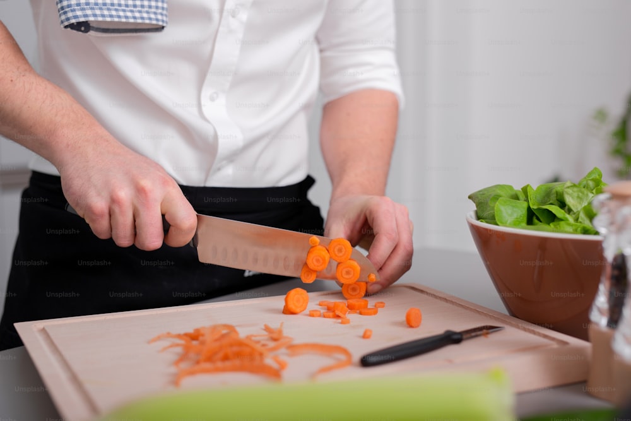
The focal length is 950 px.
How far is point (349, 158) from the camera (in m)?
1.18
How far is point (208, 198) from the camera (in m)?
1.03
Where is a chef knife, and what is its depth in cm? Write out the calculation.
Location: (260, 247)
Endpoints: (65, 209), (376, 272)
Span in the image = √((376 - 65)² + (272 - 209)²) = 317 px
Real span ≈ 30.7 cm
Depth = focal length · real span / span in the image = 950 · 30.7 / 317 = 92.0 cm
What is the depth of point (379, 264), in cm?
94.9
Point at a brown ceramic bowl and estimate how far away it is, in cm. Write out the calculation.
Location: (542, 274)
Endpoints: (466, 219), (591, 303)
Span in the image = √((591 - 466)² + (303 - 219)²) = 151 px
Real span ≈ 12.5 cm
Depth = focal length · real span / span in the image = 950 · 12.5 / 151 = 78.6 cm
